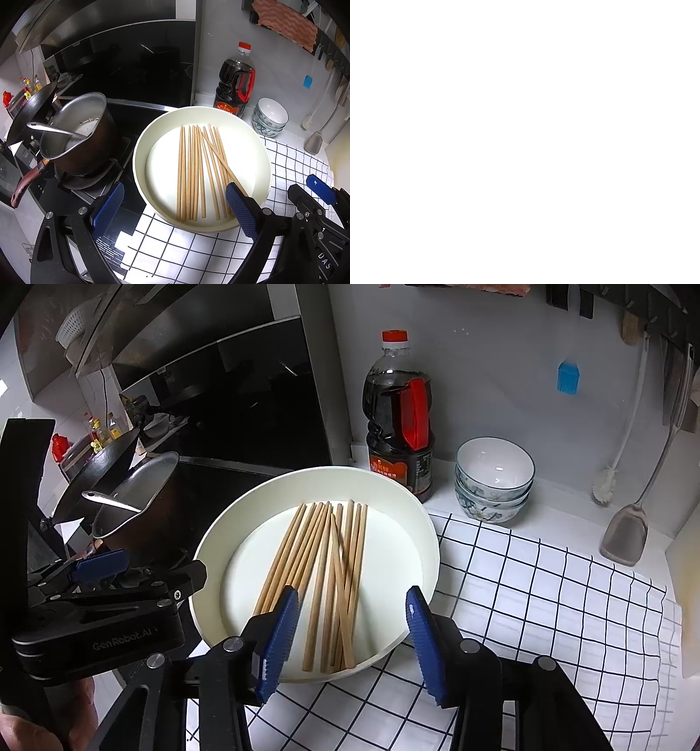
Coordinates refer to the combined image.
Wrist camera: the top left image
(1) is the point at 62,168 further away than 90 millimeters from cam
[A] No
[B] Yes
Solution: B
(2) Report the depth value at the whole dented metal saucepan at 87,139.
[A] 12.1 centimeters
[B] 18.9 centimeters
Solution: B
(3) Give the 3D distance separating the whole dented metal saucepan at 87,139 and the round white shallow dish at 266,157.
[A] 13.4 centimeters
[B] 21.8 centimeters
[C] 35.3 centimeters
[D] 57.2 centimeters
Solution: C
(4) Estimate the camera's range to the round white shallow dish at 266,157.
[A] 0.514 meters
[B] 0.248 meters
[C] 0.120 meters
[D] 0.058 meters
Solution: B
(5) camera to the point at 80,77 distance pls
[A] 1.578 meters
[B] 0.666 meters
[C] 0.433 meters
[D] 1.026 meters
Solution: C
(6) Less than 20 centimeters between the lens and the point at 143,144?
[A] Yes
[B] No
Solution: B
